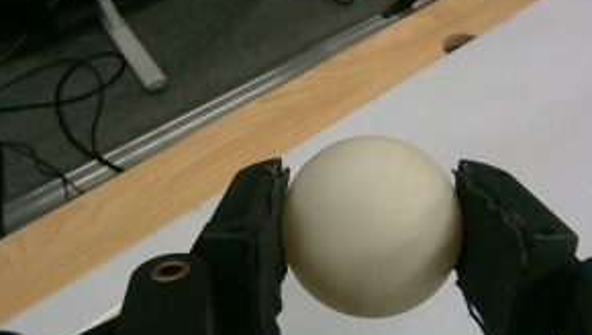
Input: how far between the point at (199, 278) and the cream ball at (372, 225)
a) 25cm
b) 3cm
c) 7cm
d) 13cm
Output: b) 3cm
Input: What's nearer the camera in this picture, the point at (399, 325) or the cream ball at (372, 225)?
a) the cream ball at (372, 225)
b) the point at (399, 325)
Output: a) the cream ball at (372, 225)
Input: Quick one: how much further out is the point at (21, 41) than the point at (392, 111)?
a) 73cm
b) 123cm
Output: b) 123cm
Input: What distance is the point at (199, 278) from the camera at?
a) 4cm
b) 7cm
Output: b) 7cm
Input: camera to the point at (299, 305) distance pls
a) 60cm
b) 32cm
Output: b) 32cm
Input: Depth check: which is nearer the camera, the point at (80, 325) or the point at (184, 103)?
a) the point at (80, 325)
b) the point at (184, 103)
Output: a) the point at (80, 325)
